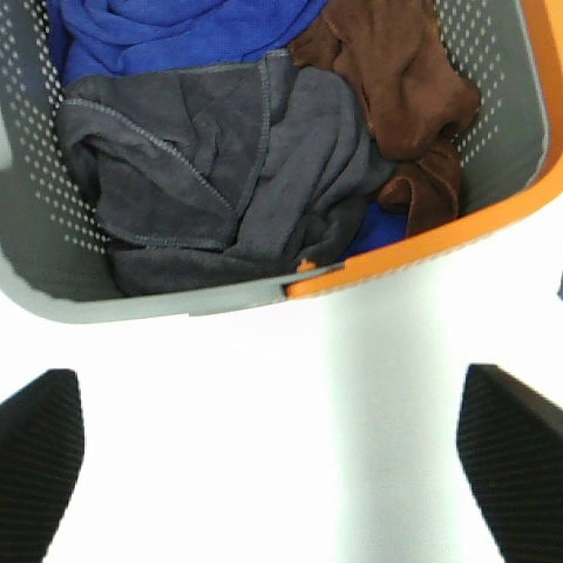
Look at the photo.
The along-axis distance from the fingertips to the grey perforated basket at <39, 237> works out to 16.5 cm.
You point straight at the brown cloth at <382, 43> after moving 7.6 cm right and 6.7 cm up.
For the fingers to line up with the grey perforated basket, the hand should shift 10.9 cm left.
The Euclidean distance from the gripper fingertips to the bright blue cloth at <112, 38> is 34.9 cm.
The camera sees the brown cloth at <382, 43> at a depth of 37.0 cm.
